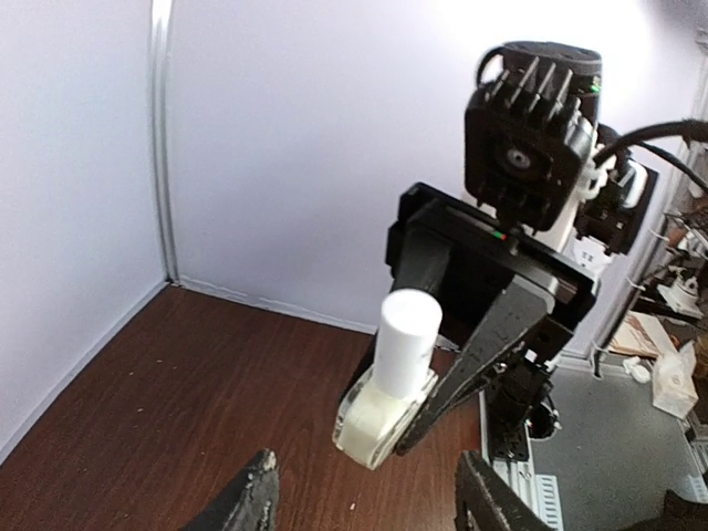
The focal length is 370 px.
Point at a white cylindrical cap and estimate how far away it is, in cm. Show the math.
Position in the image: (412, 314)
Edges: (377, 336), (432, 350)
Apparent size = √((432 - 377)² + (350 - 336)²) = 57 px
Actual size ≈ 1.5 cm
Distance = focal length × actual size / apparent size = 370 × 1.5 / 57 = 9.7 cm
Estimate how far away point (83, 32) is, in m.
0.39
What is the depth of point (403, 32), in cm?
51.3
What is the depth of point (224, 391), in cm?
56.4
